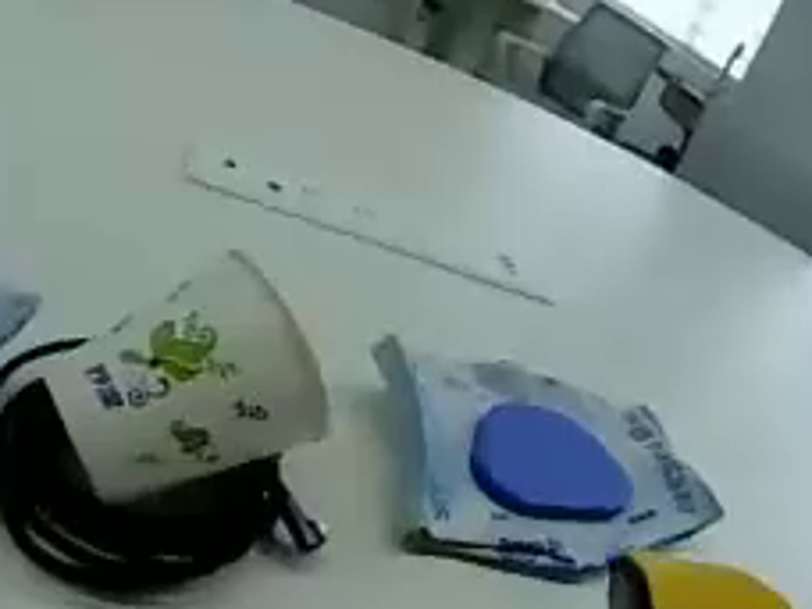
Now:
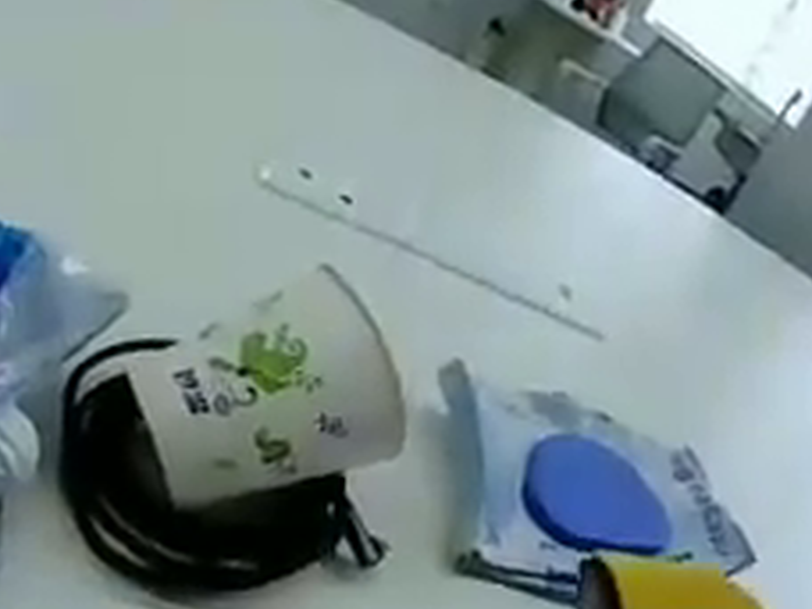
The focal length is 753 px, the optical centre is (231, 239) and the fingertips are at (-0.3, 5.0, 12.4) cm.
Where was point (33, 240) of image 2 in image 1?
out of view
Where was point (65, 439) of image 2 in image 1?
out of view
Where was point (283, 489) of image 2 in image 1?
[210, 478]
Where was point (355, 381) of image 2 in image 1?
[270, 364]
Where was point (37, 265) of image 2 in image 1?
out of view
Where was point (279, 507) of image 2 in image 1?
[213, 497]
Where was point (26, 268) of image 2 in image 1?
out of view
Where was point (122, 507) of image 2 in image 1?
[51, 508]
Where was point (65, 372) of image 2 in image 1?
out of view
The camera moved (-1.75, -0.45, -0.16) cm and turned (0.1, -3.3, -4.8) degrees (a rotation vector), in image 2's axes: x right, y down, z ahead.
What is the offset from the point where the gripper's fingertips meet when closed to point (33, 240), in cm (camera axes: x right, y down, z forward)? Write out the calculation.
Match in image 1: out of view, so can't triangulate
Estimated depth ≈ 21.0 cm
Right of the camera = (x − centre x) × depth ÷ focal length = (33 − 231) × 21.0 ÷ 753 = -5.5 cm
Down from the camera = (y − centre y) × depth ÷ focal length = (240 − 239) × 21.0 ÷ 753 = 0.0 cm
From the fingertips = (right, down, depth) − fingertips = (-5.5, 0.0, 21.0) − (-0.3, 5.0, 12.4) = (-5.2, -5.0, 8.6) cm
Between the fingers? no
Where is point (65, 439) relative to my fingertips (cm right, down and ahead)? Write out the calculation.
Match in image 1: out of view, so can't triangulate
Estimated depth ≈ 24.9 cm
Right of the camera ≈ -5.7 cm
Down from the camera ≈ 6.9 cm
From the fingertips = (right, down, depth) − fingertips = (-5.7, 6.9, 24.9) − (-0.3, 5.0, 12.4) = (-5.4, 1.9, 12.5) cm
Between the fingers? no
